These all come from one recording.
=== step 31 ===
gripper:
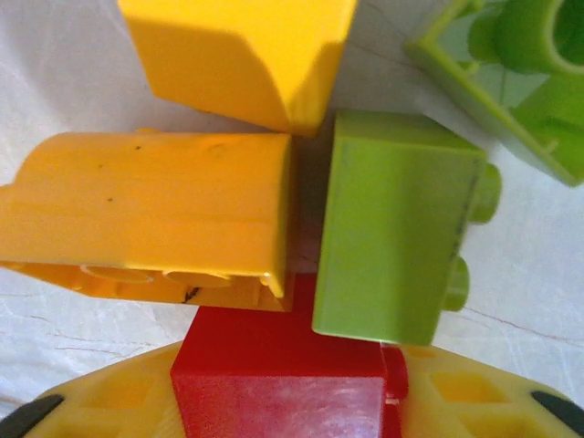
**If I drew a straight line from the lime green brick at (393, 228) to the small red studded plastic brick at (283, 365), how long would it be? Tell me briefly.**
Roughly 3.5 cm.

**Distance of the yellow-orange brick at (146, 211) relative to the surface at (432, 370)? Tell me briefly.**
About 6.1 cm apart.

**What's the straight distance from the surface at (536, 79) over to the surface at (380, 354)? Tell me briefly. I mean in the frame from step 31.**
Approximately 5.8 cm.

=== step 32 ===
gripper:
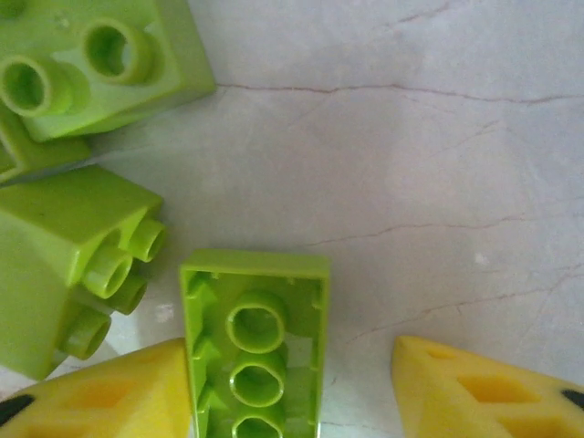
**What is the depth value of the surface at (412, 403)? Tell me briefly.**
8.2 cm.

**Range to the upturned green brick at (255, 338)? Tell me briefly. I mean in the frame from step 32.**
Around 8.4 cm.

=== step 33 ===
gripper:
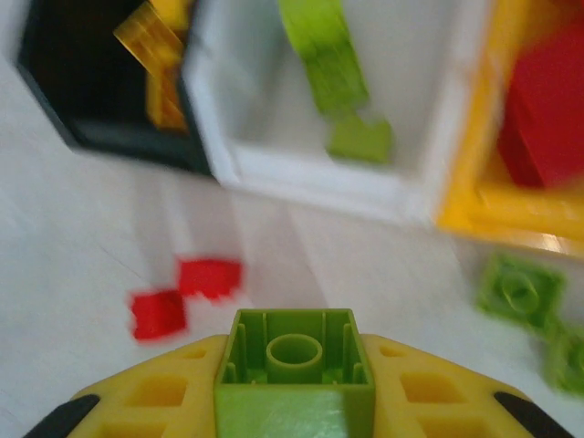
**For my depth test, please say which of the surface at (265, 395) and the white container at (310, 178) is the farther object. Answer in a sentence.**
The more distant is the white container at (310, 178).

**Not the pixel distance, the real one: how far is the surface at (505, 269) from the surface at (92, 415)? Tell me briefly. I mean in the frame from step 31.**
Just about 8.9 cm.

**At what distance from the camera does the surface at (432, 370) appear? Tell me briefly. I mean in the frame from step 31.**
Approximately 7.0 cm.

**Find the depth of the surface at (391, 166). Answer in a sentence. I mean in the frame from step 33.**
Its depth is about 21.1 cm.

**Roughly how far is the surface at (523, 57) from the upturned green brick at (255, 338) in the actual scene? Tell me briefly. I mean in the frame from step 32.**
Roughly 8.1 cm in a straight line.

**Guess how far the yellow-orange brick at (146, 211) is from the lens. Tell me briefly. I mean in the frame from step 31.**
5.2 cm from the camera.

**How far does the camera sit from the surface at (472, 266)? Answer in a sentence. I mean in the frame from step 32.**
I'd estimate 8.3 cm.

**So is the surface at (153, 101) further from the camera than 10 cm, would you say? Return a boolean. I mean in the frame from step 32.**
false

